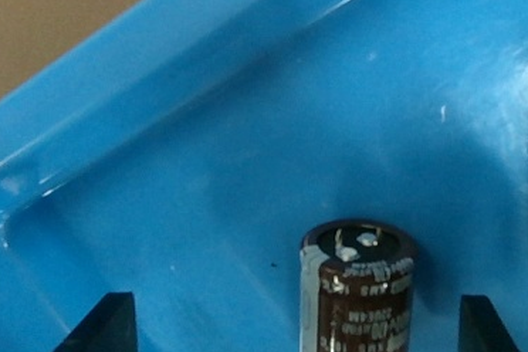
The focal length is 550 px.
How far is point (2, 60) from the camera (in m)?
0.159
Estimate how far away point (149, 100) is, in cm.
13.9
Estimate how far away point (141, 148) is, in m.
0.158
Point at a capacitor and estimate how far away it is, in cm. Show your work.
Location: (361, 320)
Edges: (299, 322), (409, 327)
Apparent size = √((409 − 299)² + (327 − 322)²) = 110 px
True size ≈ 2.8 cm
Distance = focal length × true size / apparent size = 550 × 2.8 / 110 = 14.0 cm
